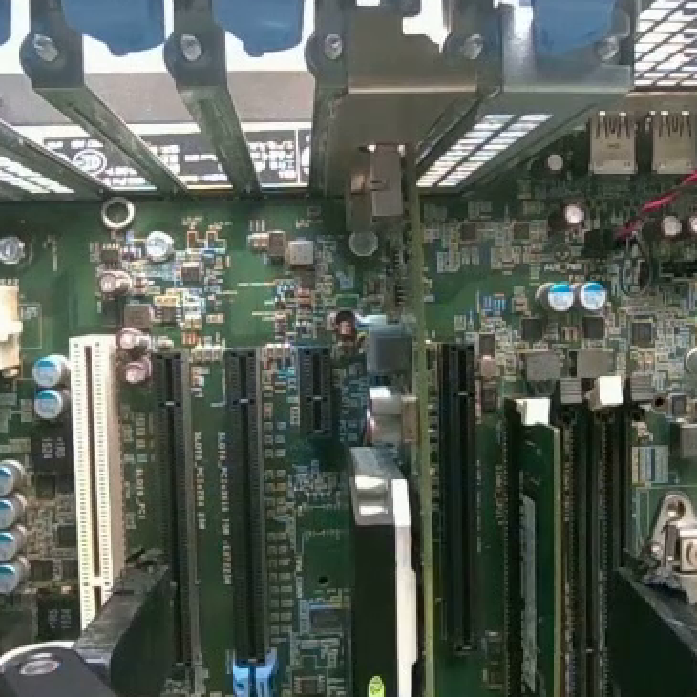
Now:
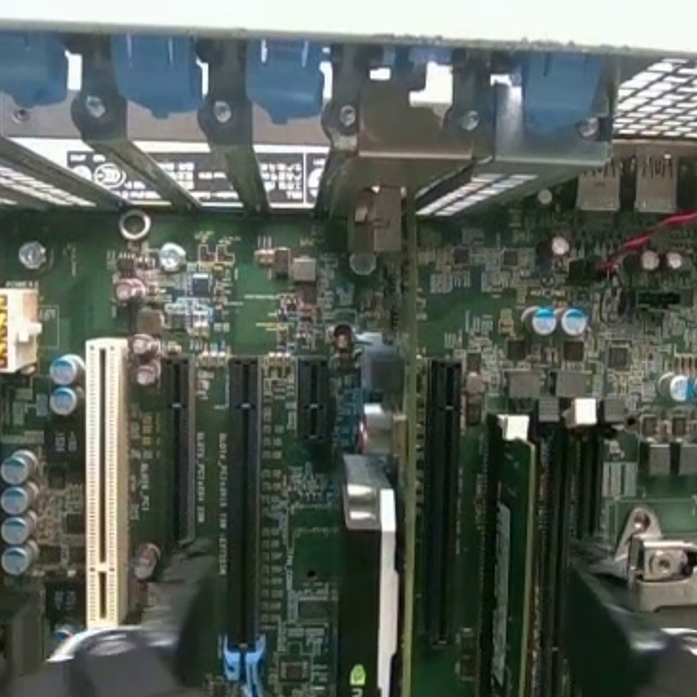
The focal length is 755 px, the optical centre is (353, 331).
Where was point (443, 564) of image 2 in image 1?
[465, 563]
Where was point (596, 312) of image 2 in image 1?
[616, 285]
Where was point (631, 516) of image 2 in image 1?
[664, 503]
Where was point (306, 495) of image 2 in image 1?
[313, 495]
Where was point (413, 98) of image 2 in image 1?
[407, 25]
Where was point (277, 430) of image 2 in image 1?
[280, 427]
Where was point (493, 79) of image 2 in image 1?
[497, 0]
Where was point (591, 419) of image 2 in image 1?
[616, 398]
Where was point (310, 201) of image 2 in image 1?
[304, 179]
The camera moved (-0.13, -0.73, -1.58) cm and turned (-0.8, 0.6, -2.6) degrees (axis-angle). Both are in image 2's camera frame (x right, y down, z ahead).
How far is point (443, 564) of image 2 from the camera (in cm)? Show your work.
In image 1: (465, 563)
Lens distortion: small
Corrected for the turn = (465, 563) rotated by (0.8, -0.6, 2.6) degrees = (446, 556)
Shift in y = 556 − 564 = -8 px, too small to triangulate
Depth by eye ≈ 23.7 cm
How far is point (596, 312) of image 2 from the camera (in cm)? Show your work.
In image 1: (616, 285)
Lens distortion: small
Corrected for the turn = (616, 285) rotated by (0.8, -0.6, 2.6) degrees = (609, 286)
Shift in y = 286 − 312 = -26 px
Pixels from centre = 286 − 331 = -45 px
Depth = (focal length × move down − pixels from centre × move ahead) ÷ shift = (755 × (-0.73) − (-45) × (-1.58)) ÷ (-26) = (-551.15 − 71.1) ÷ (-26) = -622.25 ÷ (-26) = 23.9 cm
